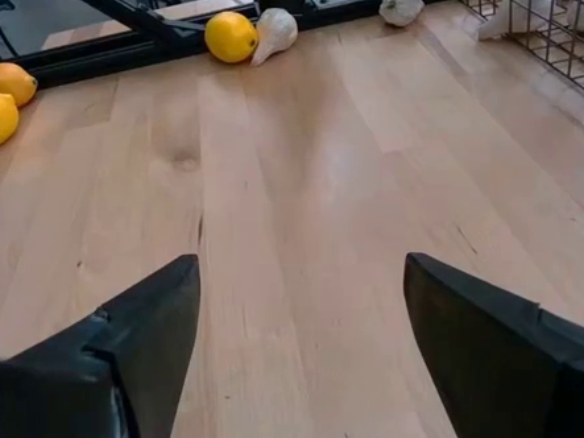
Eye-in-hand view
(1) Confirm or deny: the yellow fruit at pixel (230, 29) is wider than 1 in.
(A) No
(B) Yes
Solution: (B) Yes
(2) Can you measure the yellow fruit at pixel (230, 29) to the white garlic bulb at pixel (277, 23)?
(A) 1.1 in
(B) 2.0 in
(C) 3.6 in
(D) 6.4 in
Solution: (B) 2.0 in
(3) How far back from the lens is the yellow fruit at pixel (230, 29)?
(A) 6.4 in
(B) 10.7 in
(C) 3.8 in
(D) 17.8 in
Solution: (D) 17.8 in
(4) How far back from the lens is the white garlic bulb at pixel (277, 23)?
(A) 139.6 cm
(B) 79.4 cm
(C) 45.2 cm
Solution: (C) 45.2 cm
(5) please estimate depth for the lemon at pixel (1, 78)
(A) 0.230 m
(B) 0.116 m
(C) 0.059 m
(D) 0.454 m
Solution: (D) 0.454 m
